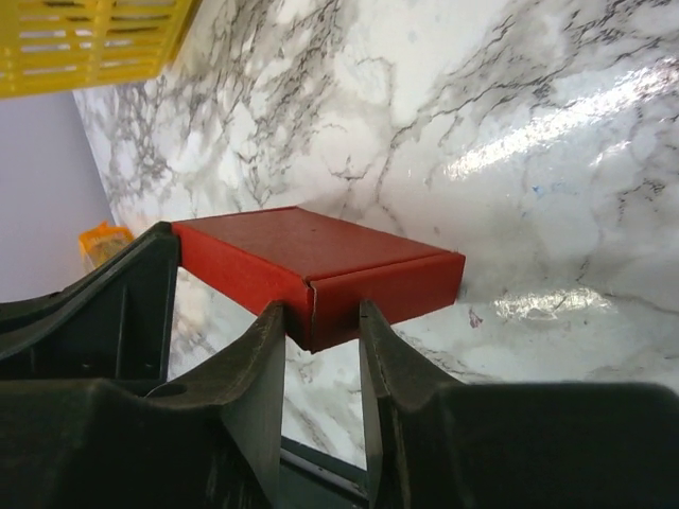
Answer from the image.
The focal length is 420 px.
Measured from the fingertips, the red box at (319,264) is 17 millimetres away.
